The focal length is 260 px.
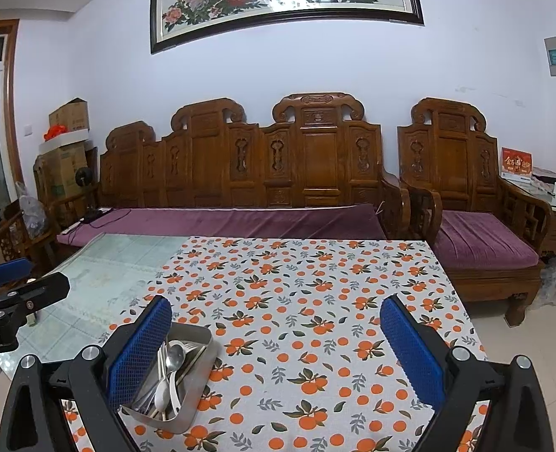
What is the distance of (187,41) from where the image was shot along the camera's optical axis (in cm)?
132.7

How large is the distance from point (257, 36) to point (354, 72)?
0.632 meters

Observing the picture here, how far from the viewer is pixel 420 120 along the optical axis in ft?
4.026

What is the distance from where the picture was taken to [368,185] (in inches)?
53.67

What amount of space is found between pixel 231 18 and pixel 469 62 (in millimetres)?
1525

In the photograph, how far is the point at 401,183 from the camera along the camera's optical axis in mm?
998

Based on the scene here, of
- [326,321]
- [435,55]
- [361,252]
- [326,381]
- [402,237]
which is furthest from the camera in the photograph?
[435,55]

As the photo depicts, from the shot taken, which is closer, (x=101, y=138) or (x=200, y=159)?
(x=200, y=159)

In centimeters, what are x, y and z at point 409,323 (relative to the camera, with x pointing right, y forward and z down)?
(5.2, 8.8, 3.9)

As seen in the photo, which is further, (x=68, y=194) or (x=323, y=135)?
(x=68, y=194)

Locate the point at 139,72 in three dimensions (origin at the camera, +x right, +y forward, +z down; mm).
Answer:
(-1037, 1477, -1150)

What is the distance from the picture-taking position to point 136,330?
8.3 centimetres

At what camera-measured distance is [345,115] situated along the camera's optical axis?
1.345 meters

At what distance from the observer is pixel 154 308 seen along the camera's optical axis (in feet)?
0.322

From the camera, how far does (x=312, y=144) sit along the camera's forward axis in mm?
1402

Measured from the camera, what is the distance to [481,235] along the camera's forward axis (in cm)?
93.0

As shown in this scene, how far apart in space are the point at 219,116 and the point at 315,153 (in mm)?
634

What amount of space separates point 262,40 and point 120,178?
1.442m

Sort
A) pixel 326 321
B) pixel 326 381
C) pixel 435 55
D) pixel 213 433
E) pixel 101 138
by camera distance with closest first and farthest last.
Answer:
pixel 213 433 < pixel 326 381 < pixel 326 321 < pixel 435 55 < pixel 101 138

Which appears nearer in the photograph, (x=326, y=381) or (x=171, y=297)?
(x=326, y=381)

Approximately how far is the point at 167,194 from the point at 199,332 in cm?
140.8

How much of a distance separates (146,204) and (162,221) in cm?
40.5

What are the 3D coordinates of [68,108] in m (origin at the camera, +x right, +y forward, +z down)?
(-1.772, 1.474, -1.002)
